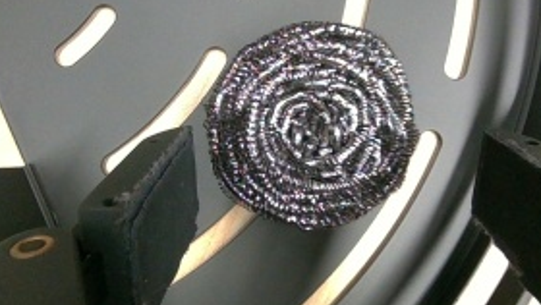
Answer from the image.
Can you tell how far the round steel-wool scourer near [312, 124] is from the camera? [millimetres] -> ~105 mm.
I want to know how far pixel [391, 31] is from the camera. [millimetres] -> ~147 mm.
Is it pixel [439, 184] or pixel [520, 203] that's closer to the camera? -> Pixel [520, 203].
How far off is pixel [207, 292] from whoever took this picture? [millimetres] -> ~146 mm.
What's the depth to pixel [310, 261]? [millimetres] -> ~146 mm.
